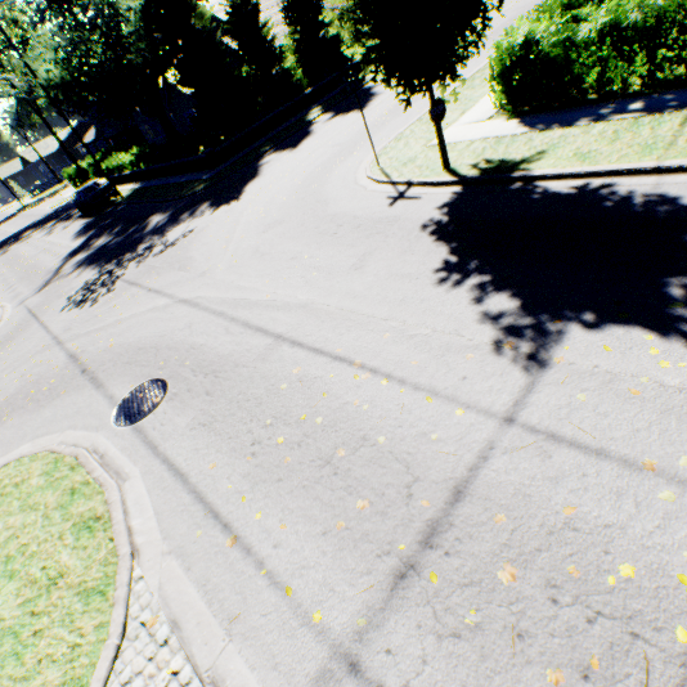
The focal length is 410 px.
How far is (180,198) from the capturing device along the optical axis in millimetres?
19418

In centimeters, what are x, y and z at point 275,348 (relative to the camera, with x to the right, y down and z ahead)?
(-120, 7, 713)

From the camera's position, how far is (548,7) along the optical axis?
35.7 ft

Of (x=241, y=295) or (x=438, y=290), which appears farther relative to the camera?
(x=241, y=295)

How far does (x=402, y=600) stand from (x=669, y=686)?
176 centimetres

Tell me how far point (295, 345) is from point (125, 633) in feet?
14.1

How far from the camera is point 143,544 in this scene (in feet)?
16.4

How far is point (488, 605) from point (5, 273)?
29.3 metres

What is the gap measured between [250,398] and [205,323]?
314cm

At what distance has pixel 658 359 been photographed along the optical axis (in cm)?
444

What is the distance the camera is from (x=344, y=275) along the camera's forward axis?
319 inches

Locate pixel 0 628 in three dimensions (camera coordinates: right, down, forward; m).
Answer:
(-4.07, 3.37, 4.74)

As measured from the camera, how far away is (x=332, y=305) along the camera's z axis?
746cm

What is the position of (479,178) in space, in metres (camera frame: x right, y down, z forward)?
(2.86, -3.53, 8.85)

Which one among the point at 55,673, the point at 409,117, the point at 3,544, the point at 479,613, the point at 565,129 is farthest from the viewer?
the point at 409,117

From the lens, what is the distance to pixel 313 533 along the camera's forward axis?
4343 millimetres

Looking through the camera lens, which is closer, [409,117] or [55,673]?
[55,673]

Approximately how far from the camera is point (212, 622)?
4.02 m

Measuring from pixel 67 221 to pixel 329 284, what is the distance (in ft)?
99.1

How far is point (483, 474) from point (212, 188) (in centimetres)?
1817

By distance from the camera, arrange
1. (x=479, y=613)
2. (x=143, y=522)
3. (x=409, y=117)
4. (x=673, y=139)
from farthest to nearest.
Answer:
(x=409, y=117)
(x=673, y=139)
(x=143, y=522)
(x=479, y=613)

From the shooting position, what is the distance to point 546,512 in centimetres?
374

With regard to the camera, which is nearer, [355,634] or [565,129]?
[355,634]
